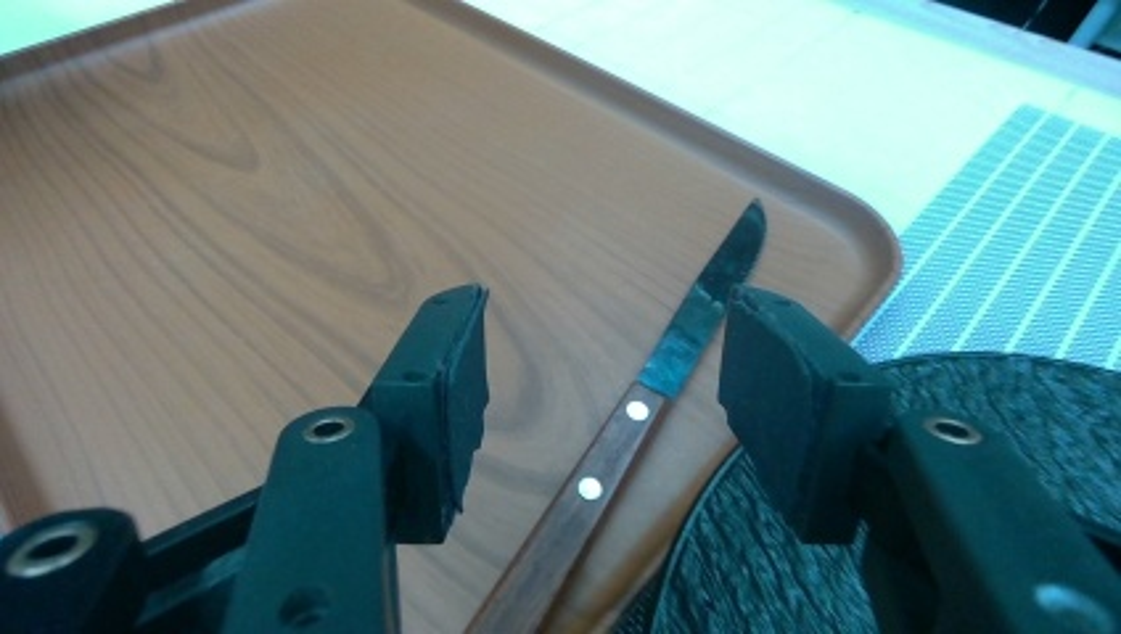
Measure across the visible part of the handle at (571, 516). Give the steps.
True size ~ 1.3 cm
Opposite edges: (550, 503), (594, 532)
Apparent size = sqrt((594 - 550)**2 + (532 - 503)**2) = 53 px
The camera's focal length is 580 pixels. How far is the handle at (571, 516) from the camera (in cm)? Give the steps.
Depth = focal length * true size / apparent size = 580 * 1.3 / 53 = 14.2 cm
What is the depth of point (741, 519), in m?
0.135
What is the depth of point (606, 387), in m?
0.179
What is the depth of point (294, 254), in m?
0.214
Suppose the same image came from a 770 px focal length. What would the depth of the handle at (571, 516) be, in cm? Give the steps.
Depth = focal length * true size / apparent size = 770 * 1.3 / 53 = 18.9 cm
